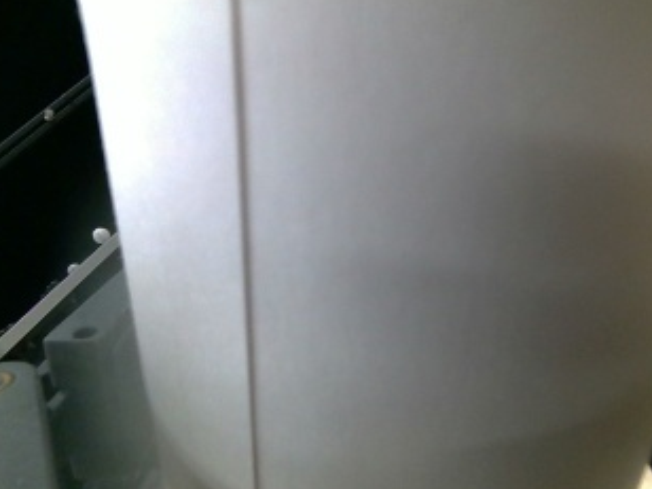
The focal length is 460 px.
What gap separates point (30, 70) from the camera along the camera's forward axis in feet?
3.339

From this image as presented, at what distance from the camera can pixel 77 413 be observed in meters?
0.069

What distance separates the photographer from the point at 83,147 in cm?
108.2

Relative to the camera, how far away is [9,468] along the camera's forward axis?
4.9 centimetres

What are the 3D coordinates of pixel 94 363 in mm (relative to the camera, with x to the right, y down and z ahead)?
(-33, 17, 66)

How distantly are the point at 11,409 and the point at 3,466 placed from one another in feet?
0.036

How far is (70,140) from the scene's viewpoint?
1064mm

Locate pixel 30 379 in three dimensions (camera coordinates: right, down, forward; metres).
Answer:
(-0.041, 0.019, 0.065)

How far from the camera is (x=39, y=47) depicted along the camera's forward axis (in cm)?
103.1

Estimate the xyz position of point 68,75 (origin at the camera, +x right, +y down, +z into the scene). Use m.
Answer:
(-0.598, -0.394, 1.068)

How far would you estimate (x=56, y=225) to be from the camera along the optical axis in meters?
1.030

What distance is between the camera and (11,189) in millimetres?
974

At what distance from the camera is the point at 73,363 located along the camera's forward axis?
0.066 meters
